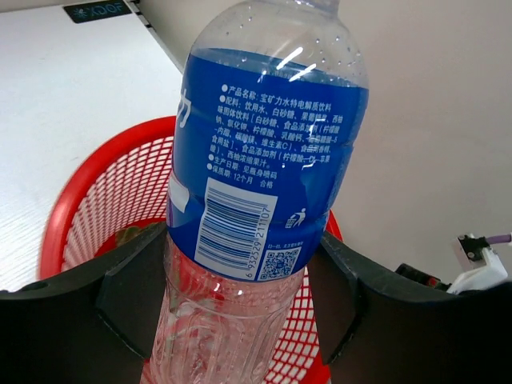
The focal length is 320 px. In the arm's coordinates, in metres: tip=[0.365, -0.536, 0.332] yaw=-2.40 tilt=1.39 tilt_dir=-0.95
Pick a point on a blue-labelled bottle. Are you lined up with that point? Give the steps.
Blue-labelled bottle: pixel (273, 106)
Where the gripper would land if lowered vertically: (238, 230)
Offset right in the image ≈ -0.032 m, after correcting for the viewing angle (in raw pixels, the point is right of the landing spot)
Offset up in the image ≈ 0.006 m
Image right, in the arm's axes = (cos(yaw), sin(yaw)) = (cos(-2.40), sin(-2.40)) = (-0.737, -0.675)
Image up, in the arm's axes = (-sin(yaw), cos(yaw)) = (0.675, -0.737)
Move = offset right × image right + offset up × image up = -0.032 × (-0.737, -0.675) + 0.006 × (0.675, -0.737) = (0.028, 0.017) m
Target = tip + move = (0.365, -0.536) + (0.028, 0.017) = (0.393, -0.519) m
Distance to move = √(0.028² + 0.017²) = 0.033 m
Lined up (within 0.02 m)? 0.033 ≥ 0.02, so no
